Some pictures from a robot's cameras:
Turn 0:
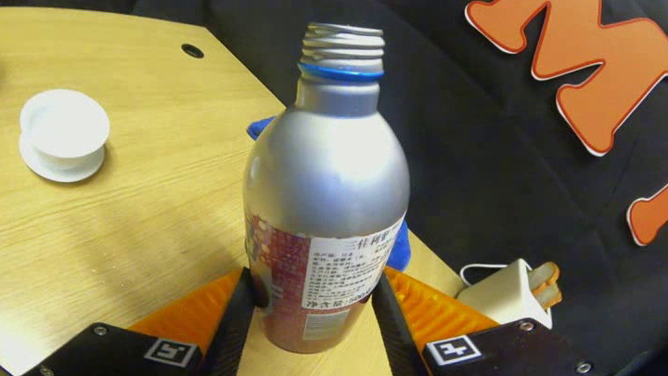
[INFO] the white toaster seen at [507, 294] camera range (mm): 357
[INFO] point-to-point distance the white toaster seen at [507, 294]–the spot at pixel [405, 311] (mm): 364
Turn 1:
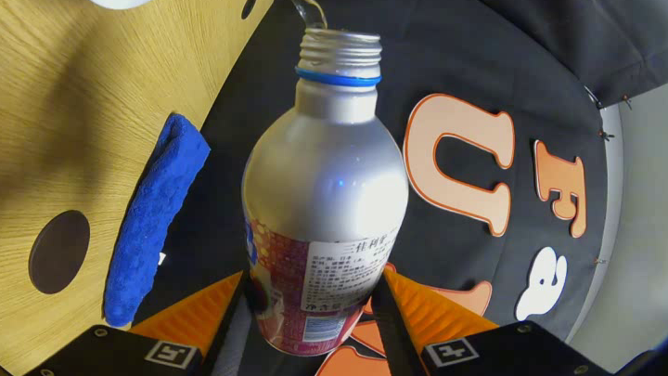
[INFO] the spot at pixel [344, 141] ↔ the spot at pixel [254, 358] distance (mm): 514
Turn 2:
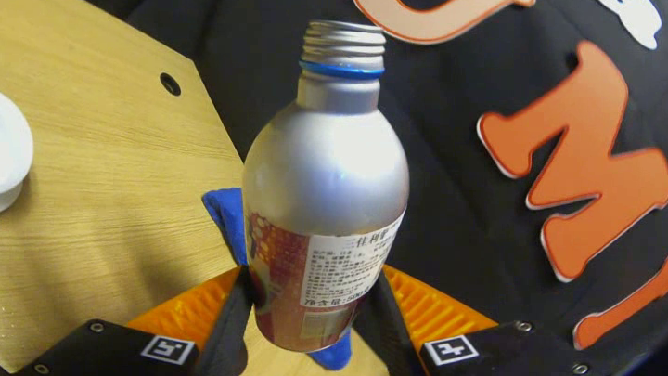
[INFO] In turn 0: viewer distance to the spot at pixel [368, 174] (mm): 82
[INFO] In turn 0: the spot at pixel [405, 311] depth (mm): 105
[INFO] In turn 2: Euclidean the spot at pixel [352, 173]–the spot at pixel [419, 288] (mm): 79
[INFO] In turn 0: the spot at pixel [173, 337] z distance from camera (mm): 79
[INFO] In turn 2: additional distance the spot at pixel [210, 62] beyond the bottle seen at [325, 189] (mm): 364
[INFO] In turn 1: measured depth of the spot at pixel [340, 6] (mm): 467
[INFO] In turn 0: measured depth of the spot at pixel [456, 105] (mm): 430
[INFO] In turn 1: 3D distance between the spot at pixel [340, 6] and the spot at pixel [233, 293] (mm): 568
